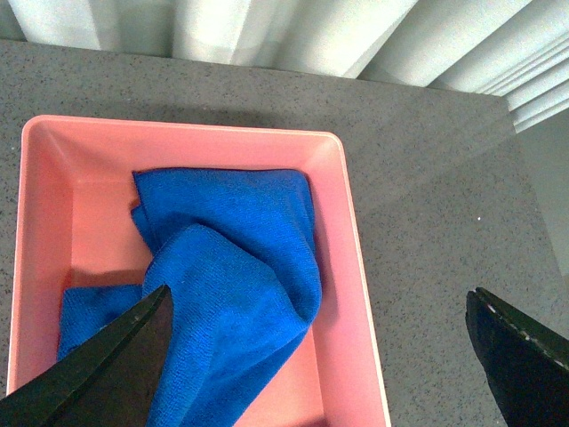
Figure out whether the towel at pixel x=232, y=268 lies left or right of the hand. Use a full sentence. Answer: To reach the towel at pixel x=232, y=268, the hand has to go left.
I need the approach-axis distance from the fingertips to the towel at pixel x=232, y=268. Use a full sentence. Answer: Projected onto the approach axis, the distance from the fingertips to the towel at pixel x=232, y=268 comes to 0.152 m.
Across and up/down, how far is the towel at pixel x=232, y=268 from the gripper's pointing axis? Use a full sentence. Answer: To center the towel at pixel x=232, y=268 on the tool axis, the gripper moves 0.051 m left and 0.109 m down.
